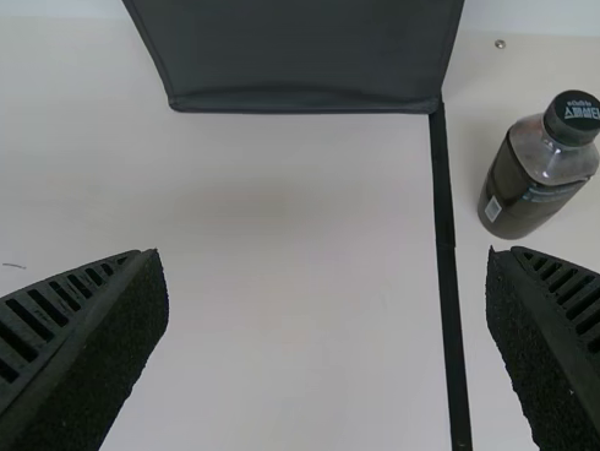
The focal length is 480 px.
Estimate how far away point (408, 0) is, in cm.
40.2
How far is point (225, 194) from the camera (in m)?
0.486
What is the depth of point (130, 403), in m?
0.398
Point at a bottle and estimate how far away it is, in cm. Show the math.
Location: (549, 157)
Edges: (509, 131), (573, 195)
Apparent size = sqrt((573 - 509)^2 + (195 - 131)^2) = 91 px
Real size ≈ 7.4 cm
Depth = focal length * real size / apparent size = 480 * 7.4 / 91 = 39.0 cm
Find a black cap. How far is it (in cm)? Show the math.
Location: (576, 114)
Edges: (557, 141), (591, 96)
Apparent size = sqrt((591 - 557)^2 + (141 - 96)^2) = 56 px
Real size ≈ 4.0 cm
Depth = focal length * real size / apparent size = 480 * 4.0 / 56 = 34.3 cm
